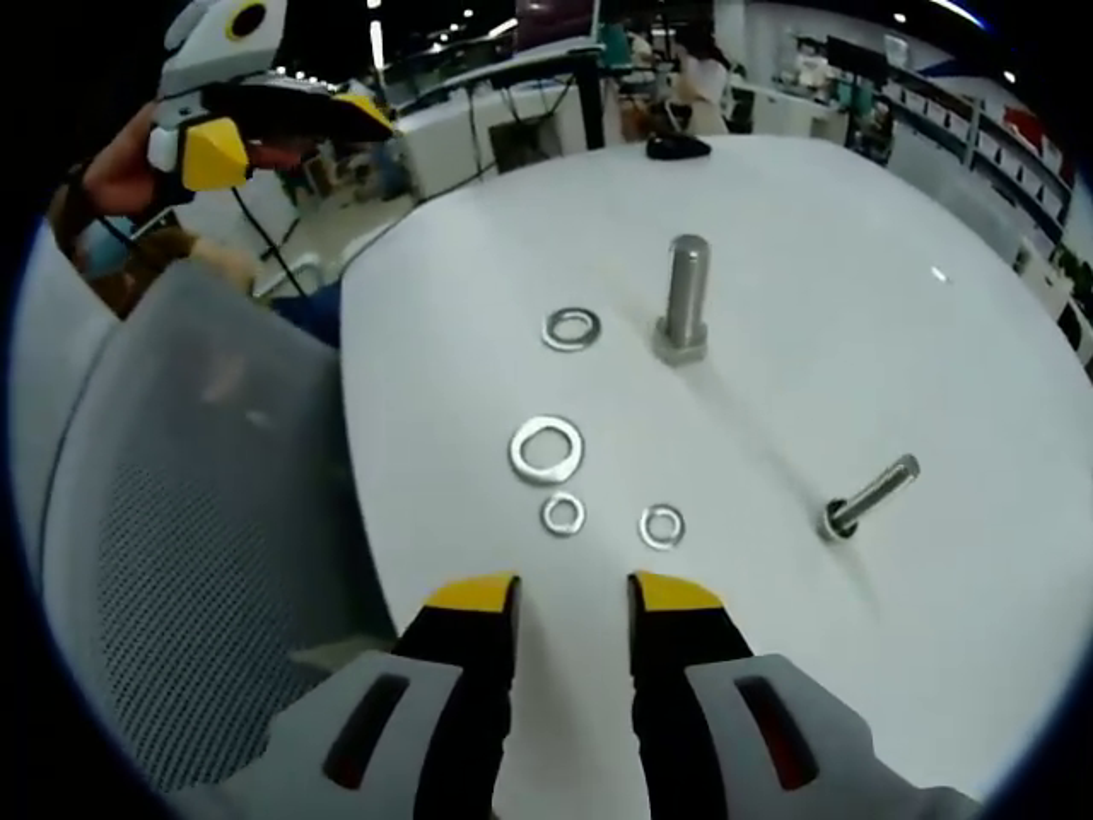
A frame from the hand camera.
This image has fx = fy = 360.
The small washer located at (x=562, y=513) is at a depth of 15.2 centimetres.
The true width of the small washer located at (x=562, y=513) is 1.8 centimetres.
